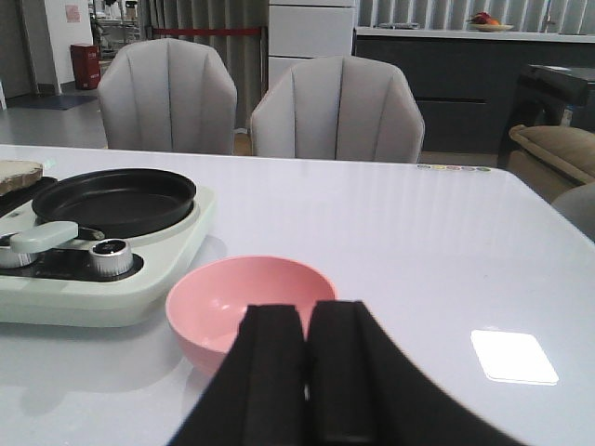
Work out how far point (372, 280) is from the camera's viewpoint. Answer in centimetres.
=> approx. 50.0 cm
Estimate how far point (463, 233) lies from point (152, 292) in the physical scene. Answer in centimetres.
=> approx. 42.2 cm
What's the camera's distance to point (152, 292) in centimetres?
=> approx. 37.2 cm
